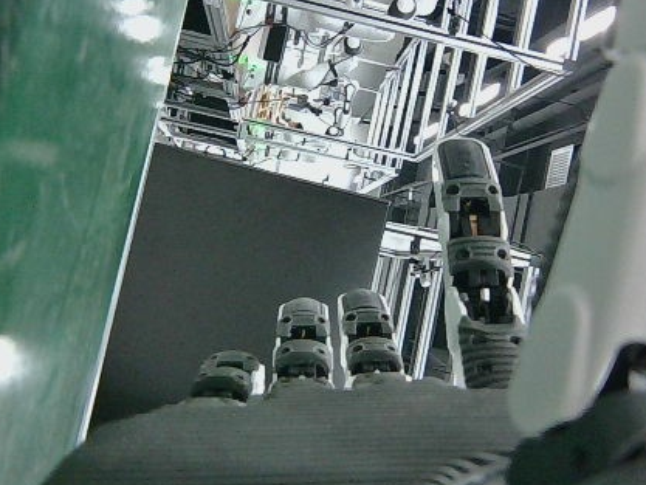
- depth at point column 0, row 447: 18.9 centimetres
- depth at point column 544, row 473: 16.6 centimetres
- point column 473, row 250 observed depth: 24.7 centimetres
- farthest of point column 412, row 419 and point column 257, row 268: point column 257, row 268
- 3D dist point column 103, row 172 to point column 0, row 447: 8.0 centimetres
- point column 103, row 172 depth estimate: 21.5 centimetres
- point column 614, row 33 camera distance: 18.7 centimetres
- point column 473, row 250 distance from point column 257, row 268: 31.9 centimetres
